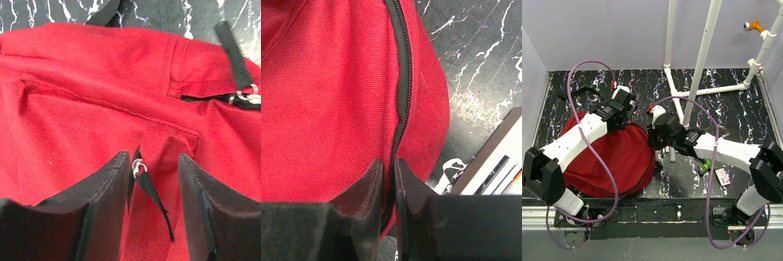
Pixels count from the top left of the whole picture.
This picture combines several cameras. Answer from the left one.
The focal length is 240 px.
Q: gripper axis vs the student bag located at <80, 105>: inside 3.3cm?
A: Yes B: No
A: B
Q: In the direction the gripper is pointing, how far off is the student bag located at <80, 105>?
A: 5.9cm B: 25.7cm C: 12.3cm D: 2.8cm
A: A
